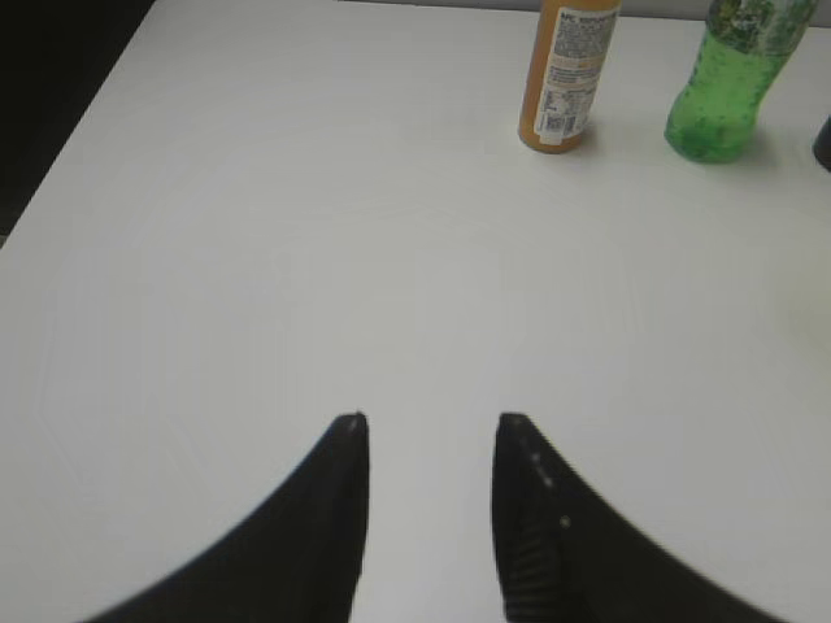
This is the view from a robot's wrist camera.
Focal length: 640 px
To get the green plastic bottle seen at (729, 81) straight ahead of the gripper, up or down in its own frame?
Up
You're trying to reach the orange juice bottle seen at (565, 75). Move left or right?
Right
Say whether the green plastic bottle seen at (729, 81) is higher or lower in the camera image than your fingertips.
Higher
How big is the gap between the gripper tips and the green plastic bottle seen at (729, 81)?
Roughly 16.6 in
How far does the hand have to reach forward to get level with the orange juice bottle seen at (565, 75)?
Roughly 14.4 in
